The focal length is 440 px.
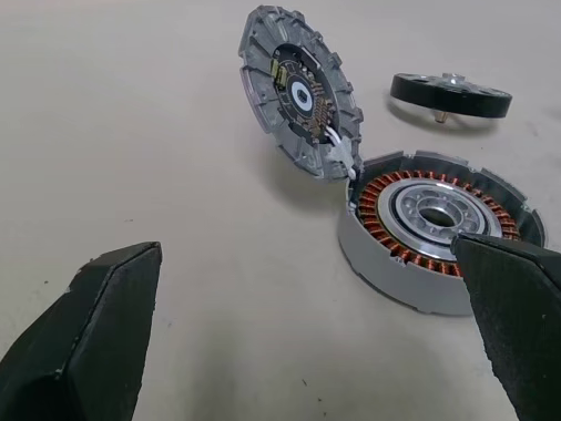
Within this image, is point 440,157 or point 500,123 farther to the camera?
point 500,123

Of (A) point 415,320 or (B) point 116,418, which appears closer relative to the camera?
(B) point 116,418

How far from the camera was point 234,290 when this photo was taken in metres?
0.190

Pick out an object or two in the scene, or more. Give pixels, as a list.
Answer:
- beige table (70, 134)

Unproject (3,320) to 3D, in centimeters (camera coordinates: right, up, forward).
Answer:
(-10.8, -4.3, 16.5)

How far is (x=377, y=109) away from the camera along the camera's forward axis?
1.056 feet

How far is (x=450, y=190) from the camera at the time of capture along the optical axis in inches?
8.64

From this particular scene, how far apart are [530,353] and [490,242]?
0.078ft

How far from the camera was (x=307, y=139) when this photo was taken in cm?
20.3

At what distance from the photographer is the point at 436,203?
8.43 inches

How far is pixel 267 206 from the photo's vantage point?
233 millimetres

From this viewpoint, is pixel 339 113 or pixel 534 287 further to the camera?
pixel 339 113

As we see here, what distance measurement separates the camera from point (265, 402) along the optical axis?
0.156 metres

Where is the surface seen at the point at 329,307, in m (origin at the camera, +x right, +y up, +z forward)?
(0.021, -0.042, 0.190)

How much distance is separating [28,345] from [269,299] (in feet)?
0.436

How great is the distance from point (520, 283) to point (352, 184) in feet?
0.455

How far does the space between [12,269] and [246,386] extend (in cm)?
11.3

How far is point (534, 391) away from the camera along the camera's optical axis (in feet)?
0.250
